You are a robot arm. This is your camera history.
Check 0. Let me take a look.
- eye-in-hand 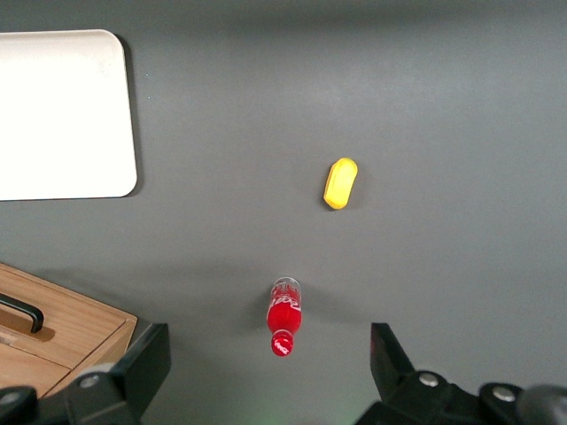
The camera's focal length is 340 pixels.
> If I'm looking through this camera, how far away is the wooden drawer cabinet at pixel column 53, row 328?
50.5 cm
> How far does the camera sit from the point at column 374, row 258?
60.5 cm
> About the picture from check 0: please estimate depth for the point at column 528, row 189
58.7 cm
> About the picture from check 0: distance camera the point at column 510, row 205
59.1 cm
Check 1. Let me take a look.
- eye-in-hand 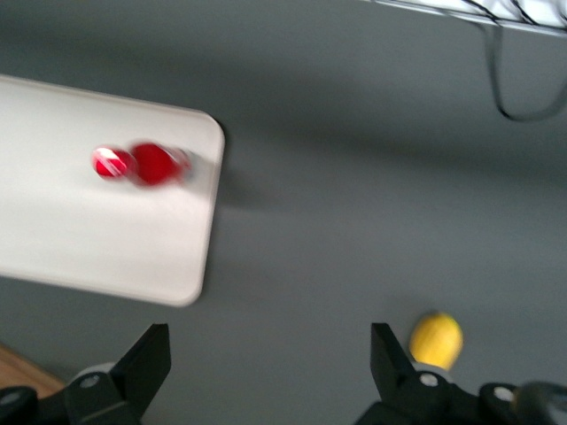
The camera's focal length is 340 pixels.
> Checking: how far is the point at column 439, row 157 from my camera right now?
47.7 cm
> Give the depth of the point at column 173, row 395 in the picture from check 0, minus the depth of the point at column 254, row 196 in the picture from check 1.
17.2 cm
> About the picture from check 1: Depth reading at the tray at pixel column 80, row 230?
47.0 cm
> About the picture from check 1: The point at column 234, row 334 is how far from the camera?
49.7 cm
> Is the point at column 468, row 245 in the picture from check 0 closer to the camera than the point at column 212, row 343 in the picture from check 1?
No
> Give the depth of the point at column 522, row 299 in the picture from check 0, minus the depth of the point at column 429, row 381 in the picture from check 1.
52.8 cm
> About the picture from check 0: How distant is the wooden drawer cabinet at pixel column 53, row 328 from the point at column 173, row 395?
26.1 cm
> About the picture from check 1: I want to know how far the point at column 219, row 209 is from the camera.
47.5 cm
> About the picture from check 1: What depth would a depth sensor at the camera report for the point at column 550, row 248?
49.8 cm
